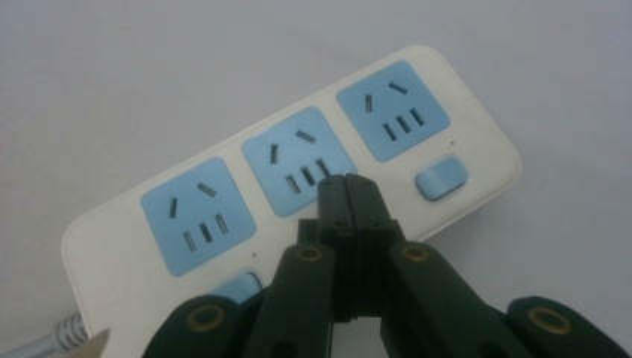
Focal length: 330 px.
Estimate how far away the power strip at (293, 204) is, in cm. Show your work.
Real span ≈ 16.3 cm
Edges: (82, 313), (481, 108)
Apparent span = √((481 − 82)² + (313 − 108)²) = 449 px
Distance = focal length × real span ÷ apparent span = 330 × 16.3 ÷ 449 = 12.0 cm
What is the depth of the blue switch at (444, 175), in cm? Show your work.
Real span ≈ 1.8 cm
Edges: (421, 190), (461, 165)
Apparent span = √((461 − 421)² + (190 − 165)²) = 47 px
Distance = focal length × real span ÷ apparent span = 330 × 1.8 ÷ 47 = 12.6 cm
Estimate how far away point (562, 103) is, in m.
0.158
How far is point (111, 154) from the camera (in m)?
0.157
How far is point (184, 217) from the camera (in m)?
0.117
